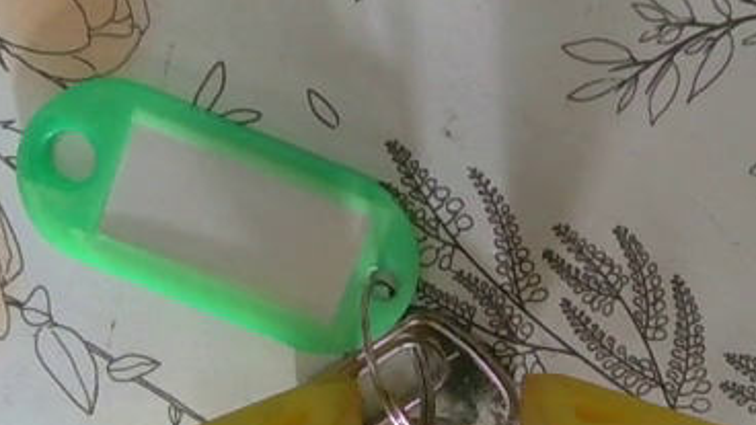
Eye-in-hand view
est. length of the green plastic key tag at (202, 208)	5 cm
true width of the green plastic key tag at (202, 208)	2 cm
the green plastic key tag at (202, 208) depth estimate	9 cm
